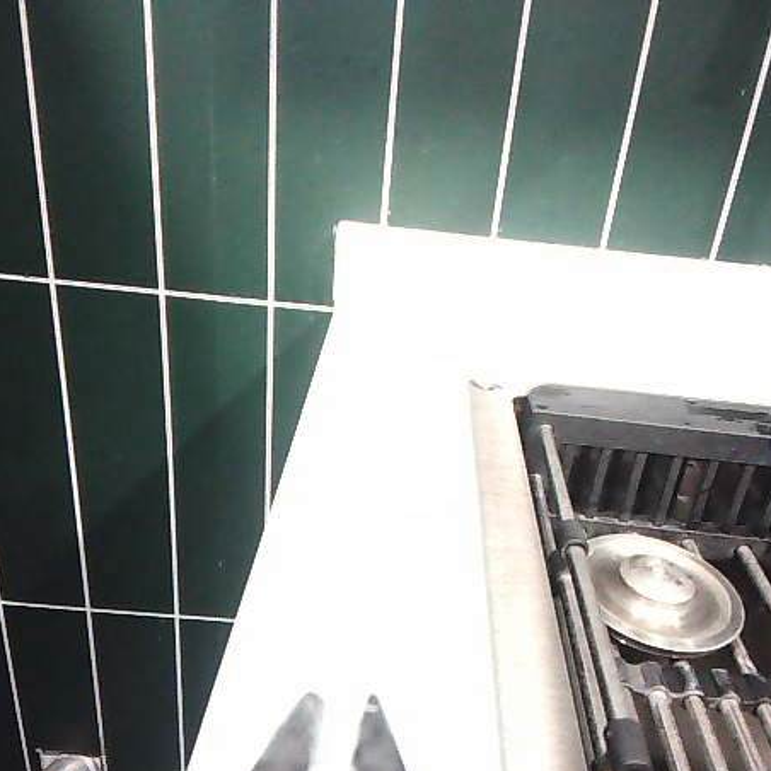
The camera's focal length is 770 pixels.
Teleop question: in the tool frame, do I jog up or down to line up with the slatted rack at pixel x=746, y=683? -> down
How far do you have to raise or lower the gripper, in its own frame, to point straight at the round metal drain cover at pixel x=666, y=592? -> down 18.2 centimetres
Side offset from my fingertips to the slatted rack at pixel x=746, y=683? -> right 15.5 centimetres
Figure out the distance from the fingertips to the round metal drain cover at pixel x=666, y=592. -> 31.6 centimetres
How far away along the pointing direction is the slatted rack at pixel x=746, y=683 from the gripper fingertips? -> 18.5 centimetres
